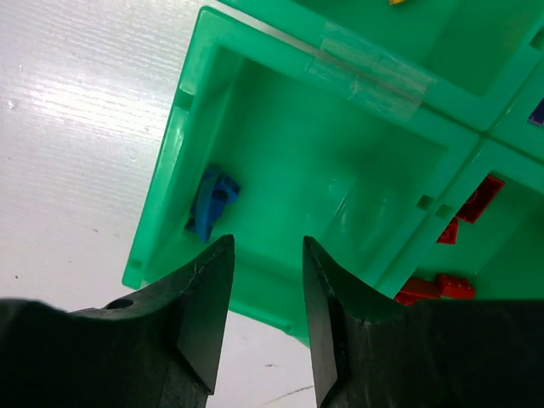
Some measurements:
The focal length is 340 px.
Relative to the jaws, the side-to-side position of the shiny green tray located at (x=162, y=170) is 0.05 meters left.
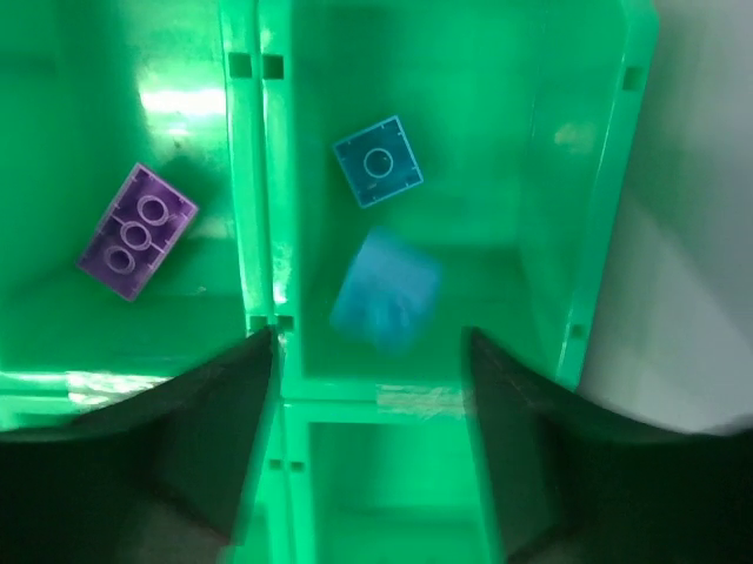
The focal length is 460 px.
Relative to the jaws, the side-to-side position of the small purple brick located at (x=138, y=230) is 0.11 meters left.
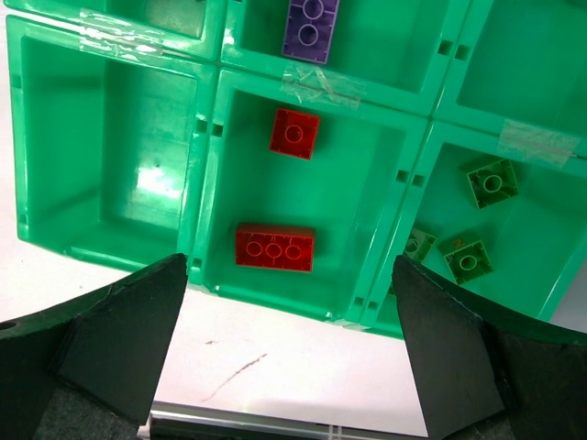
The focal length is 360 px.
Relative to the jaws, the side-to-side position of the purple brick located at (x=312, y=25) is 0.01 meters right.
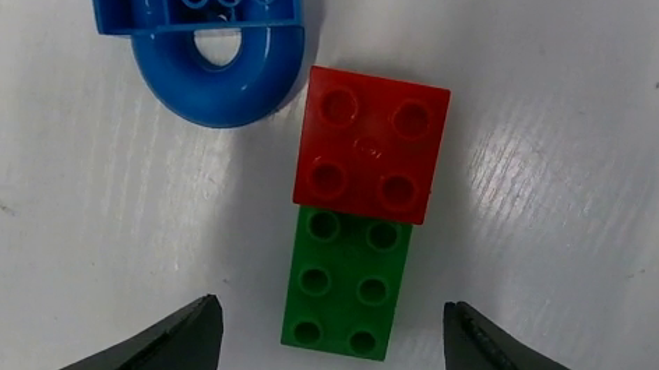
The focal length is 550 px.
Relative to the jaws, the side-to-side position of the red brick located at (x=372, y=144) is 0.01 meters right.
